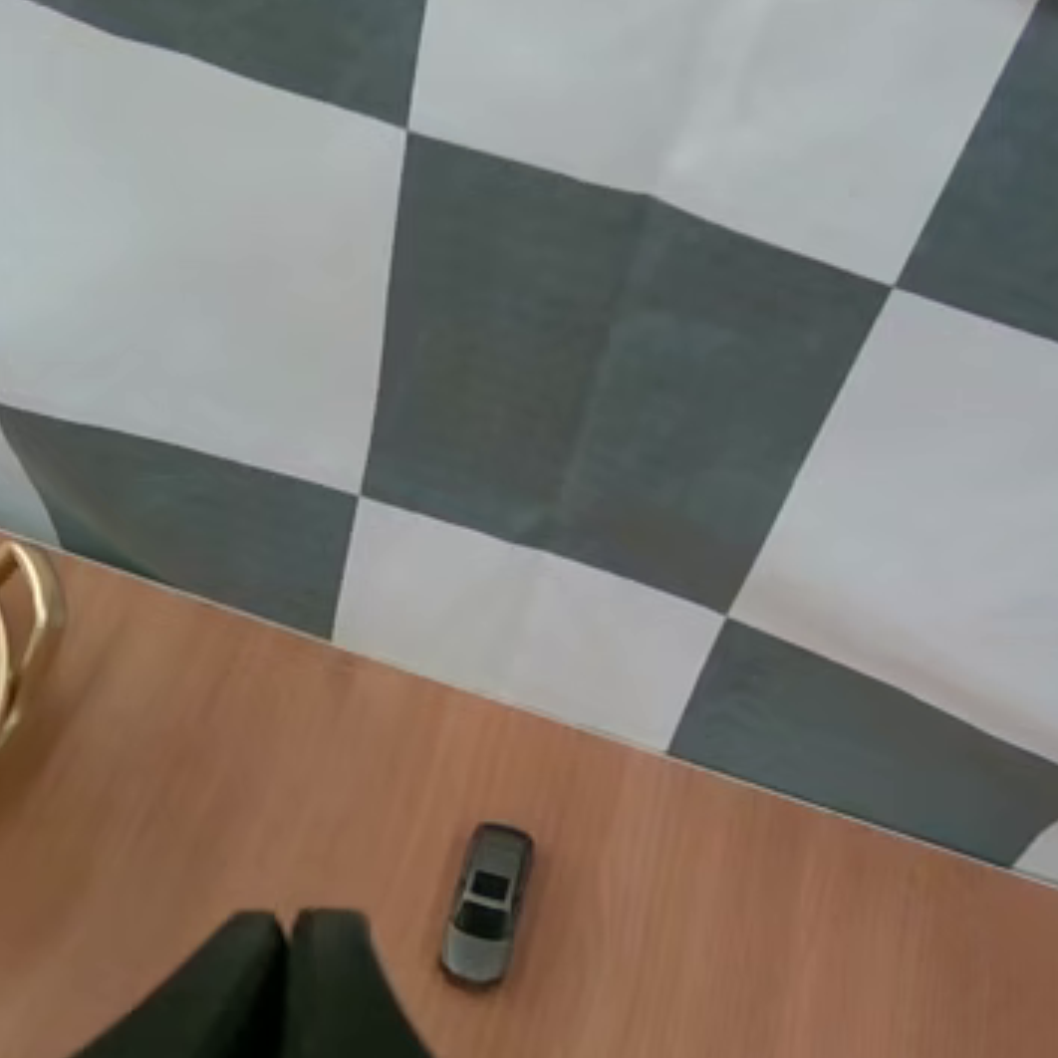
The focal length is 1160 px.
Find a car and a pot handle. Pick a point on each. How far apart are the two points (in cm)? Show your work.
Car: at (488, 904), depth ≈ 44.6 cm
Pot handle: at (22, 560), depth ≈ 42.9 cm
Gap across the image ≈ 21.8 cm
Depth gap = 44.6 - 42.9 = 1.7 cm
Distance = √(gap across the image² + depth gap²) = √(21.8² + 1.7²) = 21.9 cm
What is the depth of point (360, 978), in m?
0.103
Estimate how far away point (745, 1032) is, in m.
0.452
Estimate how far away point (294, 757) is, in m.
0.496
